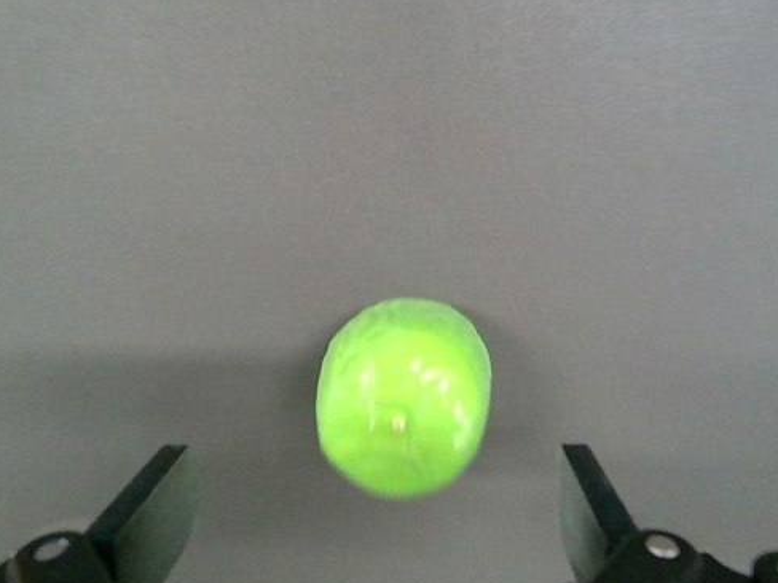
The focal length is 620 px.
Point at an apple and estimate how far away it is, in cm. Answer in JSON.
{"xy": [405, 399], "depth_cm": 22.9}
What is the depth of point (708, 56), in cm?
27.4
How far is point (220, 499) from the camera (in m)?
0.305
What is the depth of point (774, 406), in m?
0.290
